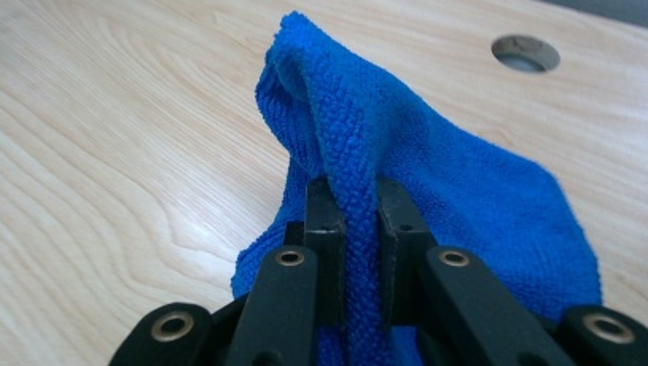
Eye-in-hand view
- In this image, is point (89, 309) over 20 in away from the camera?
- no
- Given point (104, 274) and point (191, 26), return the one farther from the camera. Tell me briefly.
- Ranking point (104, 274) and point (191, 26) by depth, the farther comes out as point (191, 26).
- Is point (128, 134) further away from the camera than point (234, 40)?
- no
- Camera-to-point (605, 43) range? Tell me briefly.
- The range from the camera to point (605, 43) is 10.7 in.
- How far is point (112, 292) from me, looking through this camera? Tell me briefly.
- From where the picture was taken, point (112, 292) is about 6.5 in away.
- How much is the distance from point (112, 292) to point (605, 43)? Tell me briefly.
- Going straight from point (112, 292) to point (605, 43) covers 14.9 in.
